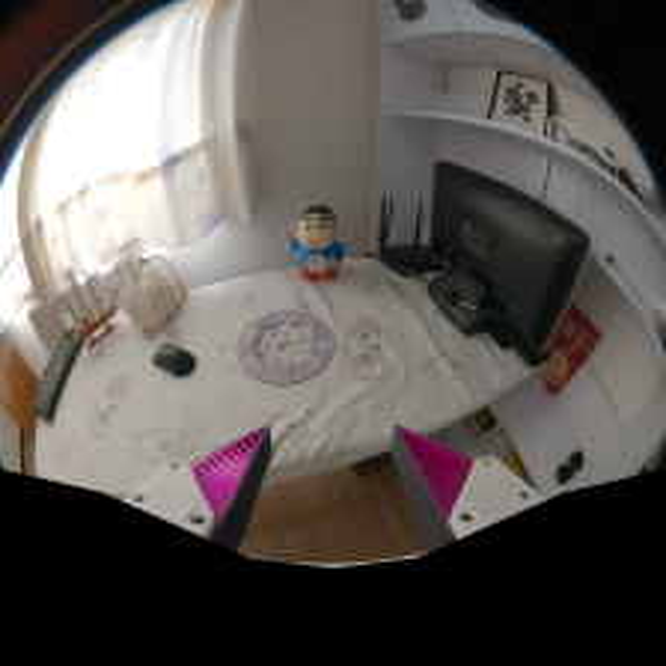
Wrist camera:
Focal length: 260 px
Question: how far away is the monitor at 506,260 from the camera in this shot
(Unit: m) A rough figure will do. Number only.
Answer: 0.47

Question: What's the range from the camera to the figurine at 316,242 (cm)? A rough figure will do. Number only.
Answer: 64

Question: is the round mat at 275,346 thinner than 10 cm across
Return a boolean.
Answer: false

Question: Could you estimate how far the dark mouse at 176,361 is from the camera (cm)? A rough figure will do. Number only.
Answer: 50

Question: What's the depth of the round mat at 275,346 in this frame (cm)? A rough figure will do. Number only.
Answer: 57

